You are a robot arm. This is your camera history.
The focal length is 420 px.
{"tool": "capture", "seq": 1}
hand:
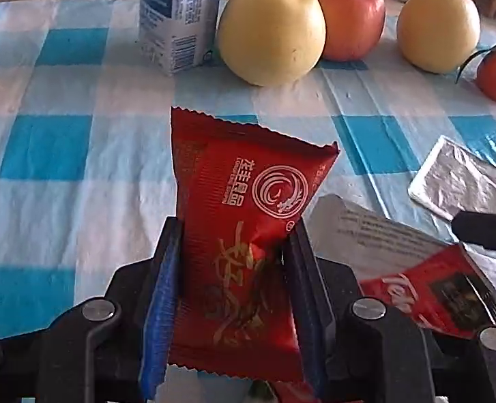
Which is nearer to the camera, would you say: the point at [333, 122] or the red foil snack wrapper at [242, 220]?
The red foil snack wrapper at [242, 220].
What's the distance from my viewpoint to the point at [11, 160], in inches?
9.0 inches.
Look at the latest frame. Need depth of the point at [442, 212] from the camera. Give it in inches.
8.9 inches.
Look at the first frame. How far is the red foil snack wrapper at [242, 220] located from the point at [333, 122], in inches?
8.0 inches.
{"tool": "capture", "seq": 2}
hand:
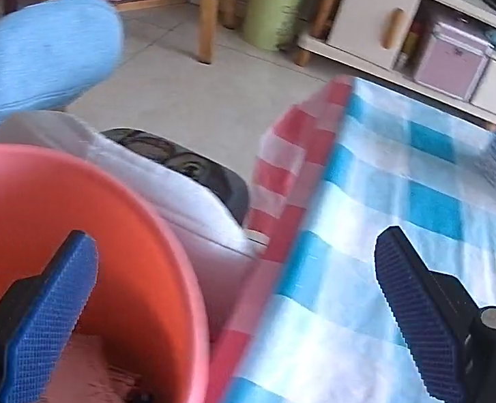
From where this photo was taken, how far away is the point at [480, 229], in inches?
13.0 inches.
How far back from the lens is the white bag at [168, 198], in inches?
10.6 inches.
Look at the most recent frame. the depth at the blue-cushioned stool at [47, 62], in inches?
16.6 inches.
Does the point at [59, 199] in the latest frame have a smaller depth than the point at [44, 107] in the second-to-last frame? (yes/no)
Yes.
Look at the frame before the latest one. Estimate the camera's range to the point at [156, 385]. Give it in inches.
3.1 inches.
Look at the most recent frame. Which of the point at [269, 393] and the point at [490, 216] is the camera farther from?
The point at [490, 216].
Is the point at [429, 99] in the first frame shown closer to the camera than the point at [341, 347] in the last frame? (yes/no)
No.
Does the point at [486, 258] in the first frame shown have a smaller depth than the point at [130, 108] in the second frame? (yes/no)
Yes.
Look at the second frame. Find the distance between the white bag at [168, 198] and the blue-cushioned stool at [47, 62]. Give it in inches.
11.1 inches.
